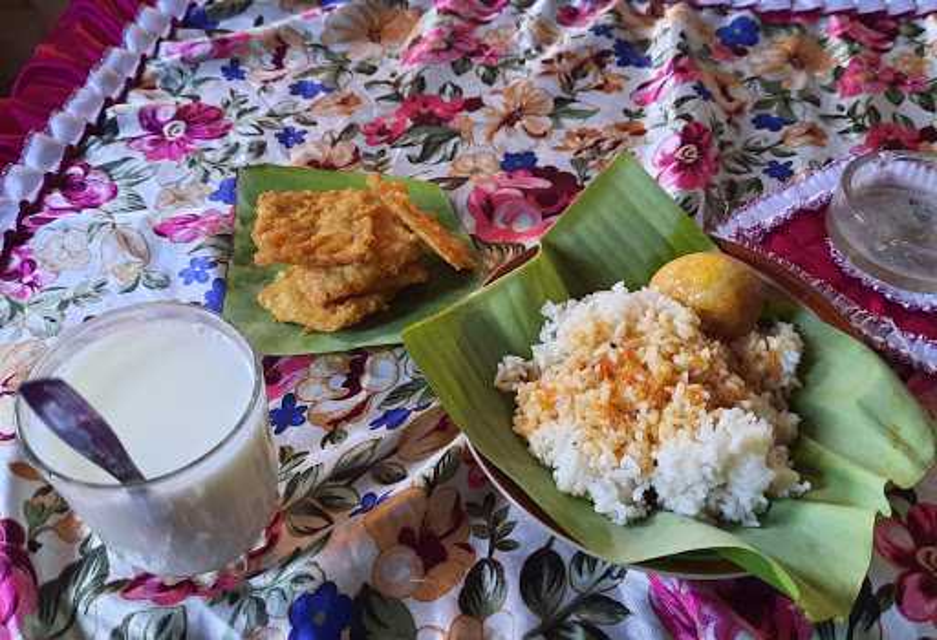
lens-to-drinking glass at pixel (185, 492) distance: 47.9 cm
the crispy fried snack at pixel (344, 251) distance from lens: 59.5 cm
farther of the small banana leaf plate at pixel (355, 333) and the glass of white drink at pixel (163, 434): the small banana leaf plate
camera-to-fried fritter at pixel (312, 311) distance: 59.1 cm
the surface at (399, 156) depth from viewpoint: 69.3 cm
